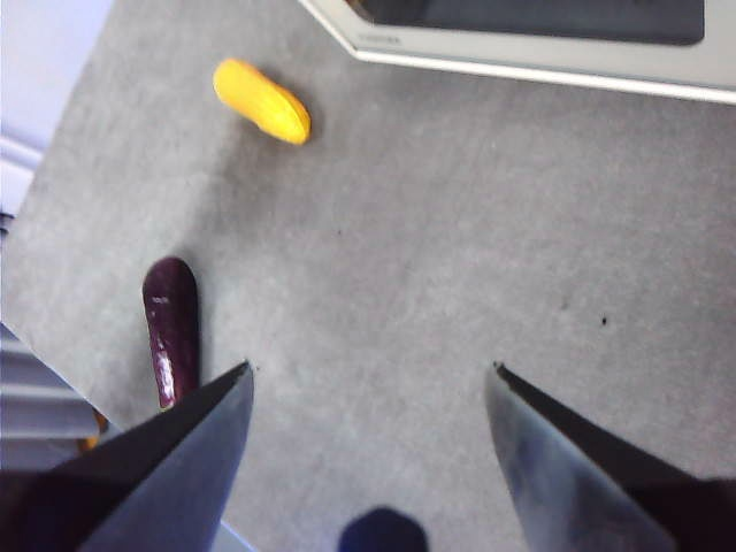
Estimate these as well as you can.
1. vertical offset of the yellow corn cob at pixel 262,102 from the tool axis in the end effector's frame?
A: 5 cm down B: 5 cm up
B: 5 cm up
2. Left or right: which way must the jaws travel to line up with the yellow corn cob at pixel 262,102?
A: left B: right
A: left
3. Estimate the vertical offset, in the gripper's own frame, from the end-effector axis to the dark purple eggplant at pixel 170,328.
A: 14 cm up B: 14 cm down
B: 14 cm down
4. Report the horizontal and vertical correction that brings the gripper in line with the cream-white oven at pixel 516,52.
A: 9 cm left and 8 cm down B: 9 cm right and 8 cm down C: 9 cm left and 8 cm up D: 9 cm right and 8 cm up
D: 9 cm right and 8 cm up
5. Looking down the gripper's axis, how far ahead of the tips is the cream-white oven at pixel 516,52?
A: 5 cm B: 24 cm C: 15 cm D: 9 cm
B: 24 cm
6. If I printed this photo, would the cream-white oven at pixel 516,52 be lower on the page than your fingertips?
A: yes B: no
B: no
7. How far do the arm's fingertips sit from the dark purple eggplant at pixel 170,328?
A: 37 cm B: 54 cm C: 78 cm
A: 37 cm
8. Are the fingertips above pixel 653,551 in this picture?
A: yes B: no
A: yes
